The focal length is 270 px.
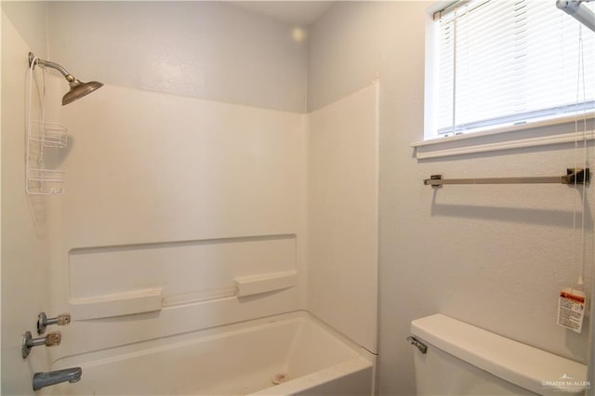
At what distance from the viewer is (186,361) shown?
1625 mm

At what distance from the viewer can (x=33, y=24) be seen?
3.81 ft

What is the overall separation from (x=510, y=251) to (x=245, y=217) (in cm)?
141

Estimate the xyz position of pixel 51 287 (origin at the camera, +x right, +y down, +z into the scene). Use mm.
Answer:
(-1255, 458, 1354)

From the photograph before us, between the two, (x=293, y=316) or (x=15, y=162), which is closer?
(x=15, y=162)

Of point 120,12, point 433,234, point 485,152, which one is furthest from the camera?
point 120,12

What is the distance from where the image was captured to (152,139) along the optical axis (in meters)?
1.54

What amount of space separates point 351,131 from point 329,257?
82cm

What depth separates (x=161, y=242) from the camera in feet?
5.16

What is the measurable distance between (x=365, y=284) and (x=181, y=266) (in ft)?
3.63

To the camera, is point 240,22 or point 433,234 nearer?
point 433,234

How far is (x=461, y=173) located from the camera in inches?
40.6

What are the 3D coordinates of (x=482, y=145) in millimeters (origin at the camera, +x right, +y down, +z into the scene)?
(668, -189, 955)

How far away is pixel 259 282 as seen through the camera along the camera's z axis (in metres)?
1.83

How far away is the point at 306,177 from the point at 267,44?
3.23 ft

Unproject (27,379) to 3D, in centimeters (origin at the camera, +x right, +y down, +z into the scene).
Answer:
(-104, 70, 102)

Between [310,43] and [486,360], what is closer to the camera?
[486,360]

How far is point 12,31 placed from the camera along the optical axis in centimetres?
94

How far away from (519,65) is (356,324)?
1396mm

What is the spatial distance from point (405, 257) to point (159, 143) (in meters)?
1.49

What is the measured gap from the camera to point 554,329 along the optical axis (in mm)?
798

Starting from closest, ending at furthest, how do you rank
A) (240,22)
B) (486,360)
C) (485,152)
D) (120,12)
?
(486,360)
(485,152)
(120,12)
(240,22)

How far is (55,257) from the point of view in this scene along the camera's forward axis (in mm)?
1355
